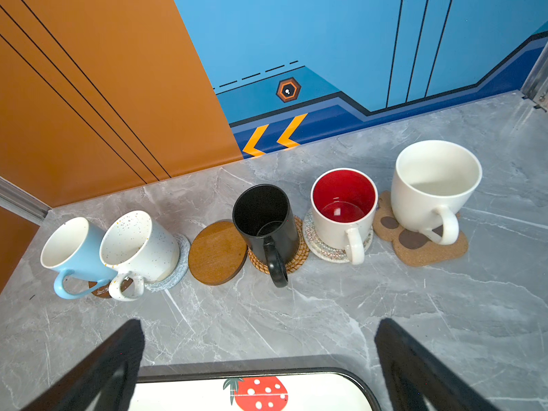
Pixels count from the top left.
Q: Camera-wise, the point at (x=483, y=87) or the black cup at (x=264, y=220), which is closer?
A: The black cup at (x=264, y=220)
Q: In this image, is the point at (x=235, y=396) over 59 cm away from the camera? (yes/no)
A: No
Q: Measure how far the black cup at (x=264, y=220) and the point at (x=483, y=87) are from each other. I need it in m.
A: About 0.496 m
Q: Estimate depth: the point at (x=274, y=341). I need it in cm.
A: About 31.8 cm
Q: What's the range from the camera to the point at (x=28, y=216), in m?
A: About 0.609 m
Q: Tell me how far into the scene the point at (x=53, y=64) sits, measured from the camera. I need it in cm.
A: About 36.6 cm
